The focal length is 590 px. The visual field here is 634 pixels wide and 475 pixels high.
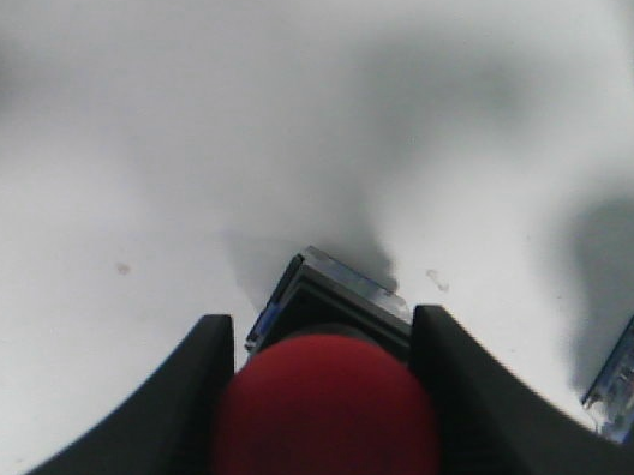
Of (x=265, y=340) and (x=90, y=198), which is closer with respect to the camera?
(x=265, y=340)

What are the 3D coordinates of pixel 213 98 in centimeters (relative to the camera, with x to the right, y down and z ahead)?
(-3.1, -4.1, 17.2)

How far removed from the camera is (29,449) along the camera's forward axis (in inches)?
7.68

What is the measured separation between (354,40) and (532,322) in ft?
0.322

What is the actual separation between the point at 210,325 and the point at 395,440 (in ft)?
0.126

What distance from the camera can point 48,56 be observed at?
0.572 ft

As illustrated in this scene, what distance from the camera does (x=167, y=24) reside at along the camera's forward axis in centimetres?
17.0

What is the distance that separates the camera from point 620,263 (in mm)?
171

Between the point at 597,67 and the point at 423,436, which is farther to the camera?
the point at 597,67

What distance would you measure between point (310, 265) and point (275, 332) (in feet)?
0.062

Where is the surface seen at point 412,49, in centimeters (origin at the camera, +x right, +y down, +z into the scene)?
(2.7, -5.4, 16.4)

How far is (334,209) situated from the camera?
17.3cm

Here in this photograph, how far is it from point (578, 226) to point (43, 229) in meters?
0.159

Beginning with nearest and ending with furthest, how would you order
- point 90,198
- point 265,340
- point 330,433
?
point 330,433, point 265,340, point 90,198

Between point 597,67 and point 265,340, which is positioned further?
point 597,67

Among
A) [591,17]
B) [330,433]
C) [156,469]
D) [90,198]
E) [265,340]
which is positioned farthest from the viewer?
[90,198]

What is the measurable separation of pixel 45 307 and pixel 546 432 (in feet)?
0.517

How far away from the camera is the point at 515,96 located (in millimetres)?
164

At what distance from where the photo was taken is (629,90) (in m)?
0.162

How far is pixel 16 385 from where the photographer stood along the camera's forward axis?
0.627 feet

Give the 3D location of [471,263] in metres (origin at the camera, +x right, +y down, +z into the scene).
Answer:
(0.046, 0.008, 0.173)

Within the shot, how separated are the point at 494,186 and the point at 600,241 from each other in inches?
1.38

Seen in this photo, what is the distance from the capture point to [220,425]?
9.8 centimetres
